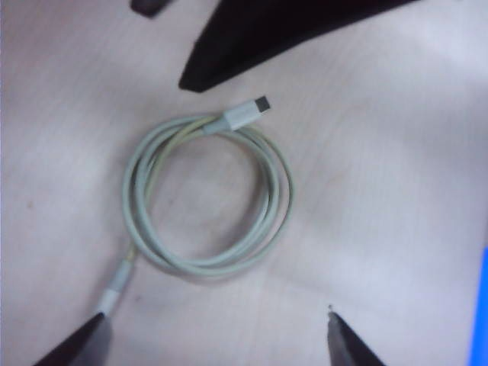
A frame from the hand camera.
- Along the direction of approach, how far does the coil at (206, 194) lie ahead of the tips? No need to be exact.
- about 0.08 m
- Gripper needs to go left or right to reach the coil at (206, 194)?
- left
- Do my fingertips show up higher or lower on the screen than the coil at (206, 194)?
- lower
